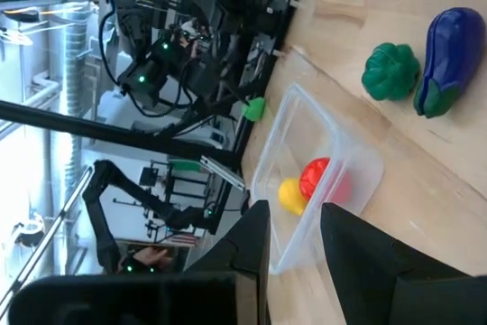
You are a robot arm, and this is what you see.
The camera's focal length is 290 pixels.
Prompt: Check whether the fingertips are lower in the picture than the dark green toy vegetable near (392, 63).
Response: Yes.

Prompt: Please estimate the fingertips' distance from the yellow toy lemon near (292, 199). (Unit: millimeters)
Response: About 265 millimeters.

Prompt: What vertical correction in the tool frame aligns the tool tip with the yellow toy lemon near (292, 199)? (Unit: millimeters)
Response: Down: 116 millimeters.

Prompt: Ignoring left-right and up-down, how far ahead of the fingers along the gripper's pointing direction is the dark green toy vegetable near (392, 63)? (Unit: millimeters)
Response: About 160 millimeters.

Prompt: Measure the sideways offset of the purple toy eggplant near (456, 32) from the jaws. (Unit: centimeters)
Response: Right: 11.9 centimeters.

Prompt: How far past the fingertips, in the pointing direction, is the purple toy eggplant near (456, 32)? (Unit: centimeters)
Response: About 11.6 centimeters.

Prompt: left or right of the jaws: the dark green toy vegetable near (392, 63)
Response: Right.

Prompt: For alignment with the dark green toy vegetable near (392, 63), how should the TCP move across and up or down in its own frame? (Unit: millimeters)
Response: Right: 97 millimeters and up: 50 millimeters.

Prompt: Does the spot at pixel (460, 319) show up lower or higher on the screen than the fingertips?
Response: Lower.

